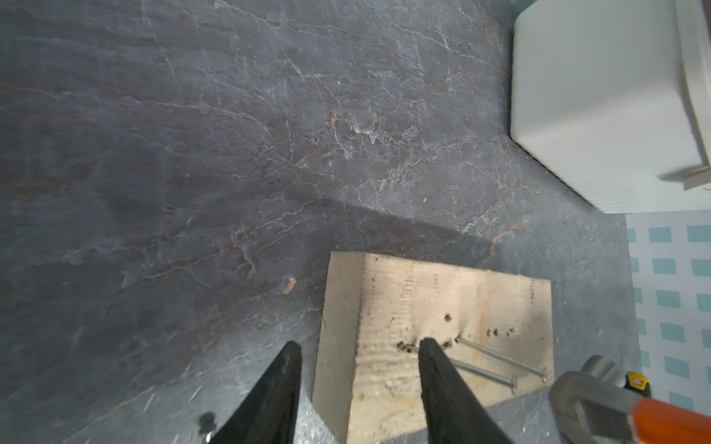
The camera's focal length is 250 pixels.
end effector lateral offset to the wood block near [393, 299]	18 millimeters right
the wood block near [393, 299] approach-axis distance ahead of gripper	31 millimeters
